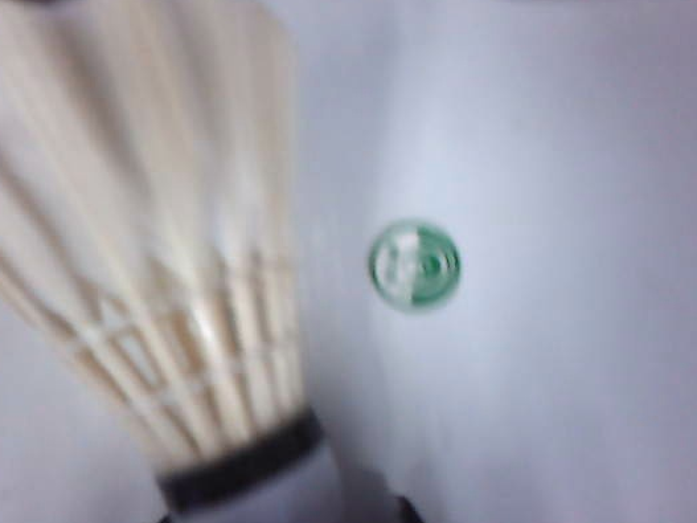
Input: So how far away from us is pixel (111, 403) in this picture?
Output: I'd estimate 0.110 m.
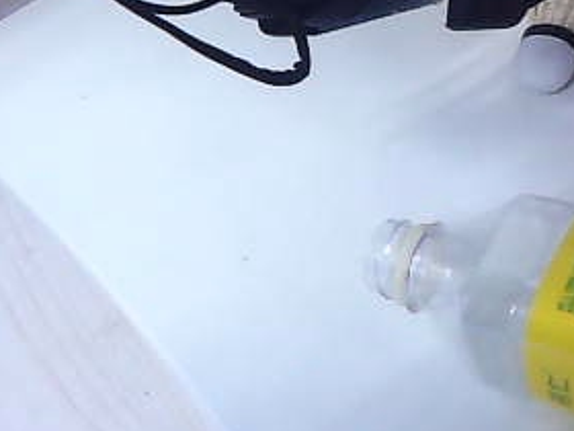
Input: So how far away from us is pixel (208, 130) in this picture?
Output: I'd estimate 0.470 m.
